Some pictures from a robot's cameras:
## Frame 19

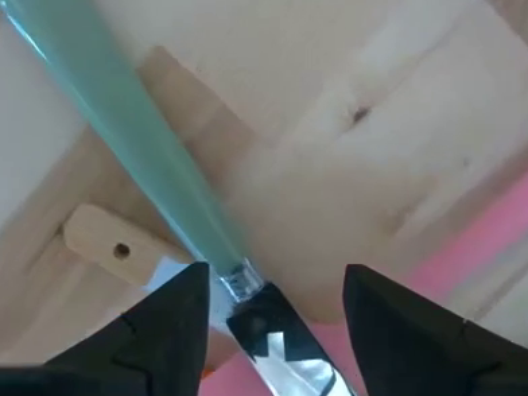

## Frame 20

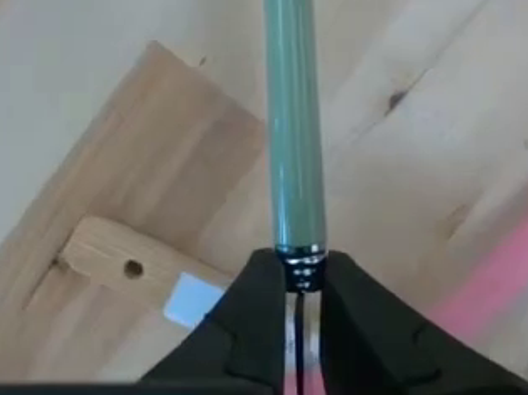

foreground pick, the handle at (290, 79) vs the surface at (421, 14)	The handle at (290, 79)
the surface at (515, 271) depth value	0.134 m
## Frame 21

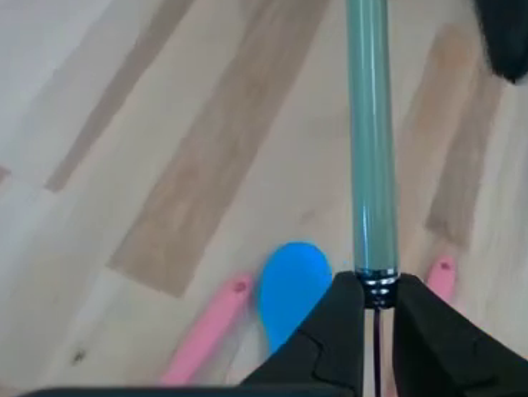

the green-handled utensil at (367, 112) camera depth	0.099 m
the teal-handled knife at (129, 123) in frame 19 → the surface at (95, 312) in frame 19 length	0.059 m
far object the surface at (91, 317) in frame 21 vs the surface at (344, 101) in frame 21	The surface at (344, 101) in frame 21
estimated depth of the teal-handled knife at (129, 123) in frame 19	0.114 m
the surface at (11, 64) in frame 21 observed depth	0.313 m
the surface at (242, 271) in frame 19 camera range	0.119 m
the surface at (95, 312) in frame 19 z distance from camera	0.129 m
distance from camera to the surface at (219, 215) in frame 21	0.304 m
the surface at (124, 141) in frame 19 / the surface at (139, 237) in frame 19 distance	0.028 m
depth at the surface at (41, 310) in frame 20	0.136 m
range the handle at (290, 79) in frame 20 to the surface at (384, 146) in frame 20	0.044 m
